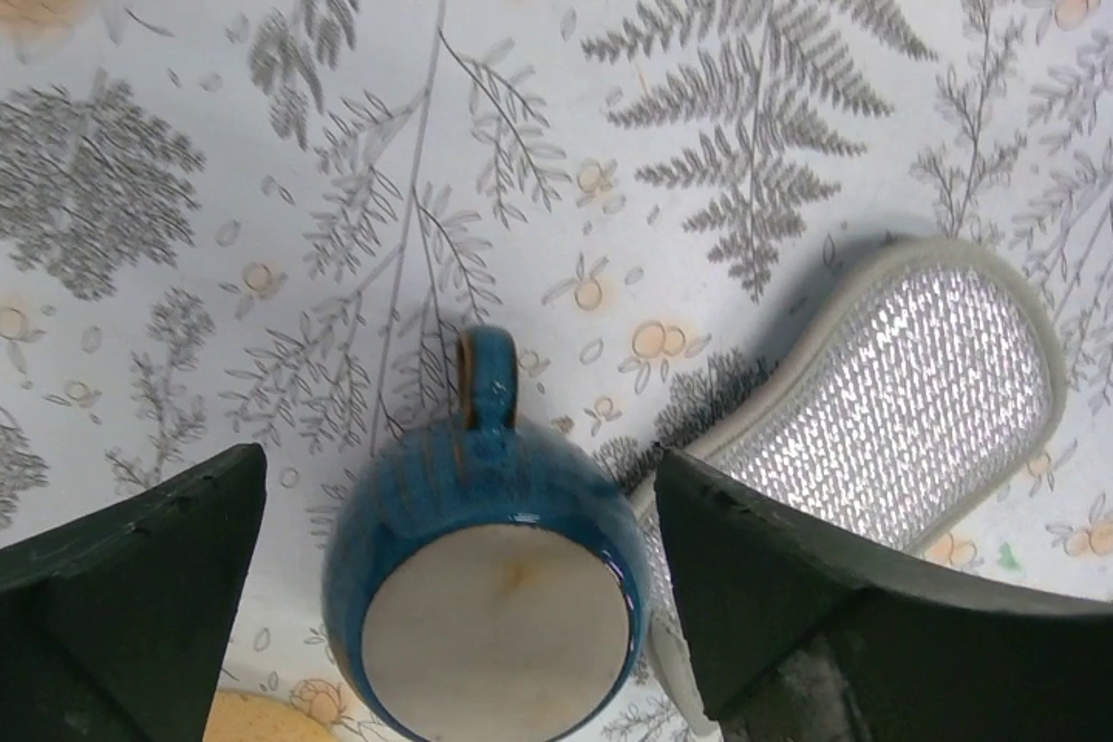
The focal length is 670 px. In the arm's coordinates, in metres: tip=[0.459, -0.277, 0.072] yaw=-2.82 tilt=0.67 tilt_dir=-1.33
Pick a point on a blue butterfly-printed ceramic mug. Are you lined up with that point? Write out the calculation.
Blue butterfly-printed ceramic mug: at (487, 571)
Spot straight below the gripper: (453, 447)
Error right in the picture: about 0.007 m
Error up in the picture: about -0.024 m
Picture right, in the arm's axes = (cos(yaw), sin(yaw)) = (cos(-2.82), sin(-2.82)) = (-0.949, -0.316)
Picture up, in the arm's axes = (-sin(yaw), cos(yaw)) = (0.316, -0.949)
Move = error right * picture right + error up * picture up = 0.007 * (-0.949, -0.316) + (-0.024) * (0.316, -0.949) = (-0.014, 0.021) m
Target = tip + move = (0.459, -0.277) + (-0.014, 0.021) = (0.445, -0.256) m
Length of the move = sqrt((-0.014)^2 + 0.021^2) = 0.025 m
Lined up (within 0.02 m)? 0.025 >= 0.02, so no
